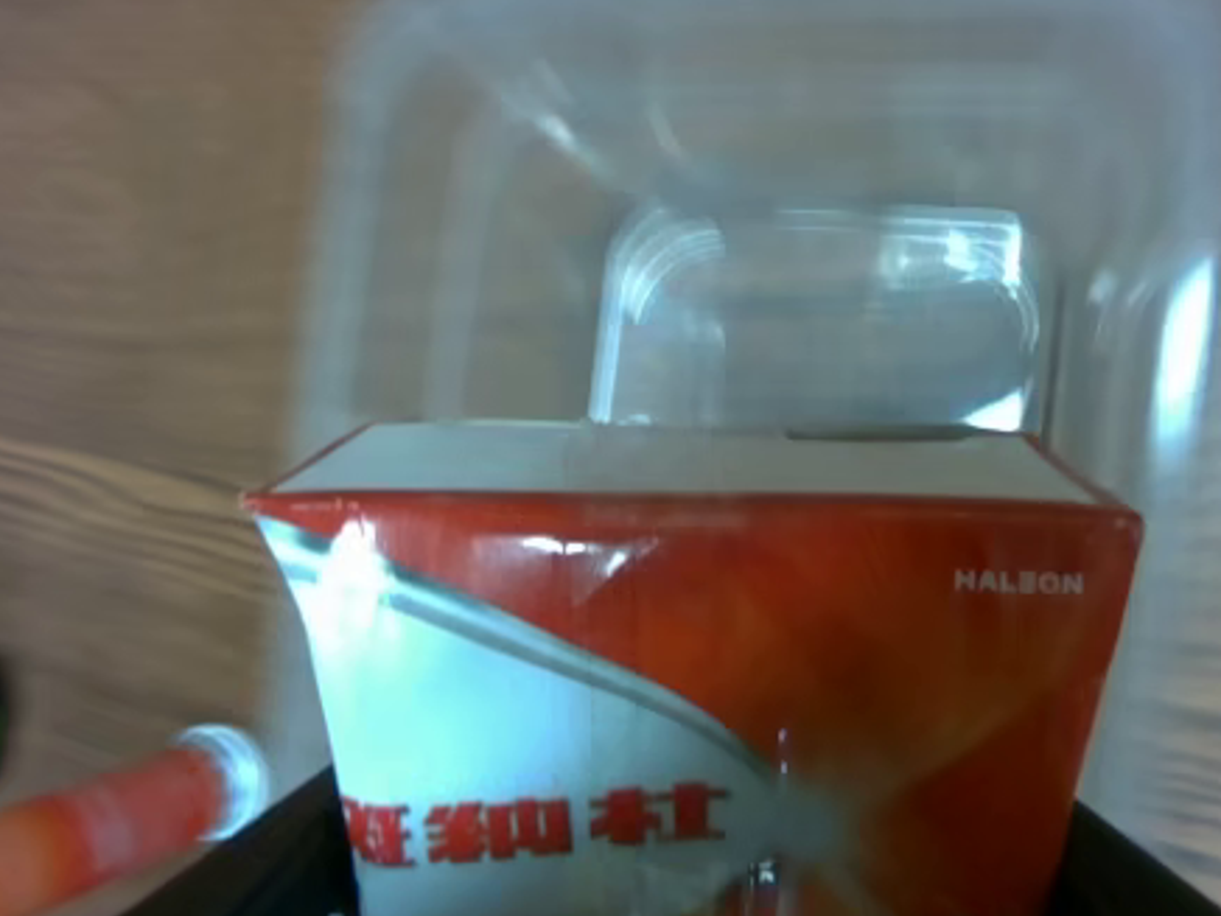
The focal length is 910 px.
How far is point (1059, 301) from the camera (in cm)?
21.8
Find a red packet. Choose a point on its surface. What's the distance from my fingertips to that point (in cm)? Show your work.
Where the fingertips would meet: pixel (670, 800), depth: about 9.5 cm
Red packet: pixel (715, 656), depth: about 6.3 cm
Forward = object depth - fingertip depth = 6.3 - 9.5 = -3.2 cm
Right of the fingertips: about 0.3 cm
Down from the fingertips: about -2.2 cm
Distance = sqrt(forward^2 + right^2 + down^2) = sqrt((-3.2)^2 + 0.3^2 + (-2.2)^2) = 3.9 cm
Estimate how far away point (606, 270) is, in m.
0.256
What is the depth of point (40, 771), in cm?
32.4
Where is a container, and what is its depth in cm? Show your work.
Position in the image: (740, 200)
Opposite edges: (310, 302), (1197, 408)
Size in the image = sqrt((1197 - 310)^2 + (408 - 302)^2) = 893 px
Physical size: about 25.2 cm
Depth = focal length * physical size / size in the image = 910 * 25.2 / 893 = 25.7 cm
